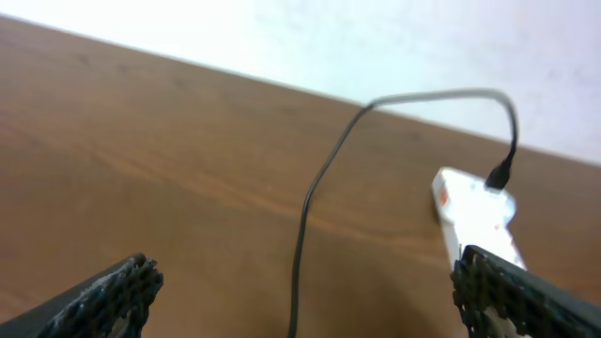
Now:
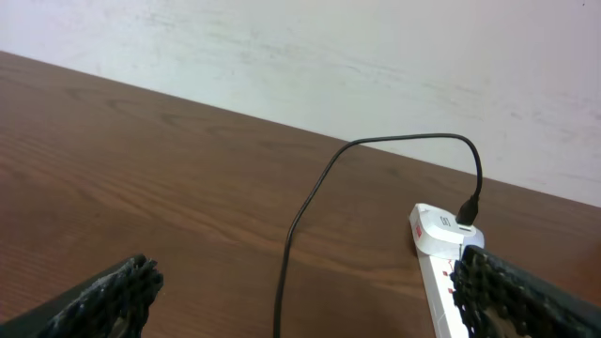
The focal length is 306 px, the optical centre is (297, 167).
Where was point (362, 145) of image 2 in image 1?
[383, 108]
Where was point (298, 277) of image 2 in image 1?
[315, 244]
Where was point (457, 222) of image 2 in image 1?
[486, 187]
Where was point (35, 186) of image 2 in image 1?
[48, 152]
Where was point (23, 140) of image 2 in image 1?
[34, 106]
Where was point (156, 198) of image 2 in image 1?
[169, 164]
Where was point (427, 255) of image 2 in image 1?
[451, 223]
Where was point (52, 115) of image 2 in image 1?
[61, 81]
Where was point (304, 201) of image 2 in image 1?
[321, 167]
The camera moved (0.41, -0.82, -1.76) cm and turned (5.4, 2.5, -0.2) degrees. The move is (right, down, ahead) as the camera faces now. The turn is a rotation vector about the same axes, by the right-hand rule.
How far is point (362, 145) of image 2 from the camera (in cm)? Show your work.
Same point in image 1: (383, 108)
Lens distortion: small
Without the rotation = (383, 108) rotated by (-5.4, -2.5, 0.2) degrees = (368, 138)
Disparity in y = 138 - 145 = -7 px, too small to triangulate
Estimated depth ~ 60.6 cm
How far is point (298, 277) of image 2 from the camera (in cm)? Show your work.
Same point in image 1: (315, 244)
Lens distortion: small
Without the rotation = (315, 244) rotated by (-5.4, -2.5, 0.2) degrees = (302, 275)
Disparity in x = 302 - 298 = 4 px, too small to triangulate
Estimated depth ~ 30.4 cm
